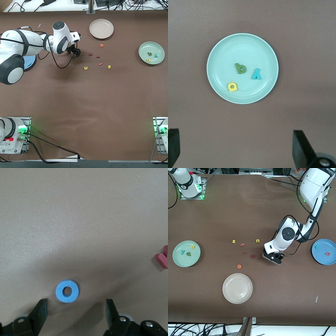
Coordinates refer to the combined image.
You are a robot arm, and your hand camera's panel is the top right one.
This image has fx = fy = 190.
Along the approach axis, how far is the green plate at (219, 51) ahead of the jaws?
[A] 57.5 cm
[B] 38.8 cm
Answer: B
Identify whether the green plate at (219, 51) is left or right of the gripper in the image.
[A] left
[B] right
Answer: A
